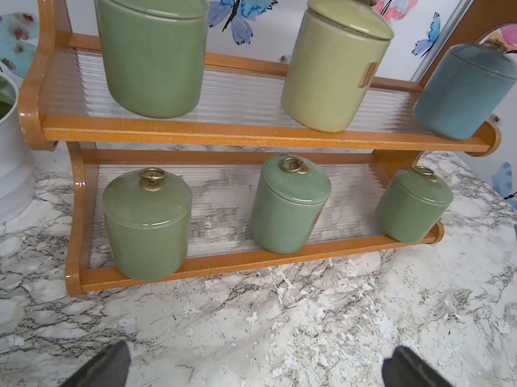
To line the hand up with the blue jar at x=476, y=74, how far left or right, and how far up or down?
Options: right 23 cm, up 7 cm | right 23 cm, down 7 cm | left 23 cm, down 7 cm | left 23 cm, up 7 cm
right 23 cm, up 7 cm
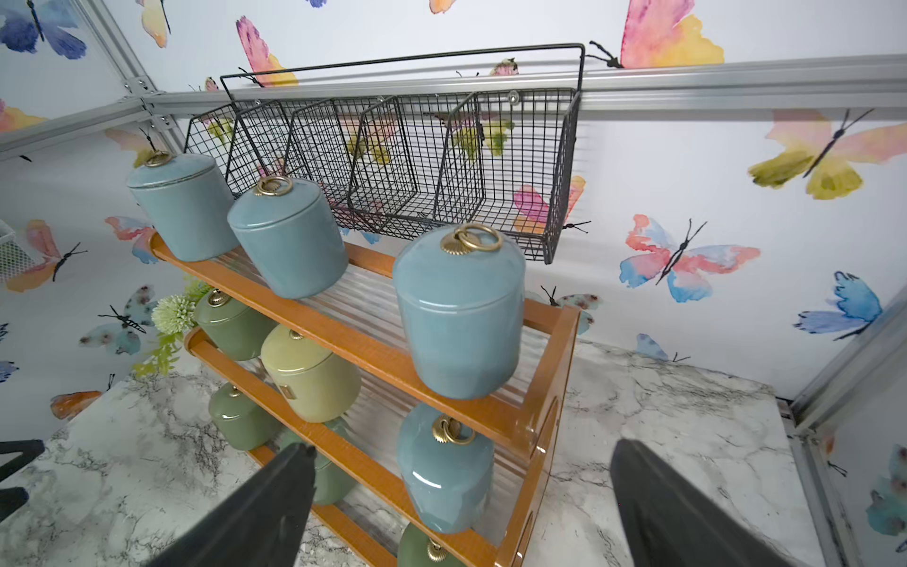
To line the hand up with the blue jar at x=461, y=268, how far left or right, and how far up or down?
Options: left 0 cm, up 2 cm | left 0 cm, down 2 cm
left 0 cm, up 2 cm
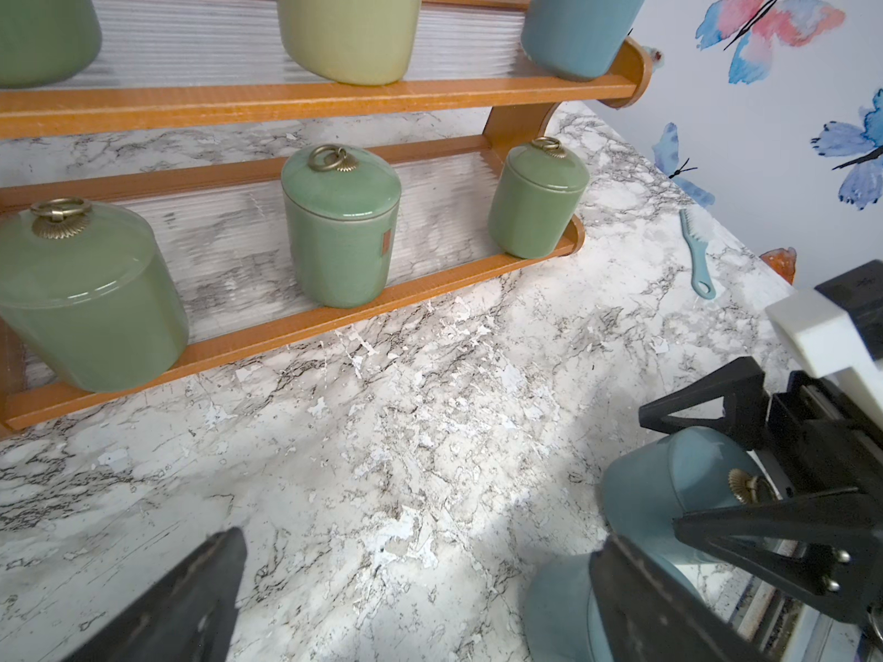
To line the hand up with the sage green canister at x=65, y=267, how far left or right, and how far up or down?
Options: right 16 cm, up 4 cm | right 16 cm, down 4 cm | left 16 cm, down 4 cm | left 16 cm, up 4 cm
left 16 cm, up 4 cm
